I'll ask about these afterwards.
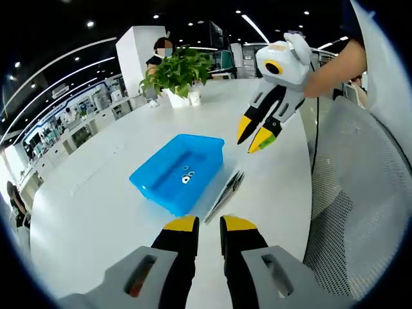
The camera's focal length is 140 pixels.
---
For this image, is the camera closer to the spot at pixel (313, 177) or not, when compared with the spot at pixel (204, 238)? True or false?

false

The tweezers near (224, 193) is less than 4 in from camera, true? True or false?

false

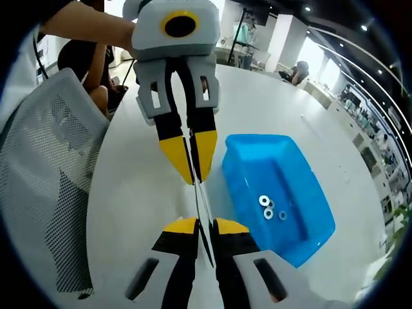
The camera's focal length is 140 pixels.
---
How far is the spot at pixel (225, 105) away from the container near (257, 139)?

6.8 in

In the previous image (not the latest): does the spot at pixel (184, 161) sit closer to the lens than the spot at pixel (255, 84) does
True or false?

true

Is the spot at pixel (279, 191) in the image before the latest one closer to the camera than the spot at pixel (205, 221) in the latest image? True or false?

false

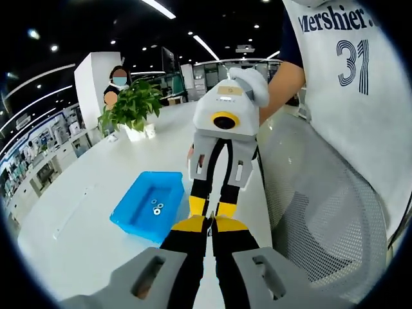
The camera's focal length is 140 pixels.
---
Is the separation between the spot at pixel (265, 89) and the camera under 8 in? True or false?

true

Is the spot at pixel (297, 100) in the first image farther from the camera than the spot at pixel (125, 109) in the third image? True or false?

false

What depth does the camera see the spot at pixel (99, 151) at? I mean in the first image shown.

18.7 in

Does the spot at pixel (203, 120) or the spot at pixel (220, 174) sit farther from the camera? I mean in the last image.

the spot at pixel (220, 174)

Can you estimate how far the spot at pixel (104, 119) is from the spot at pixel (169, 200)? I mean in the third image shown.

24.0 in

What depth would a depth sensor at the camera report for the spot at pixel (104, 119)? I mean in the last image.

21.1 in

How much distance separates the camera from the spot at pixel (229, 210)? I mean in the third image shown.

5.9 in

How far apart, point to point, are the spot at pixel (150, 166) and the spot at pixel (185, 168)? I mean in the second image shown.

3.2 in

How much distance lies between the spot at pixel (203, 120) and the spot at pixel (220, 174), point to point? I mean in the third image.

9.7 in

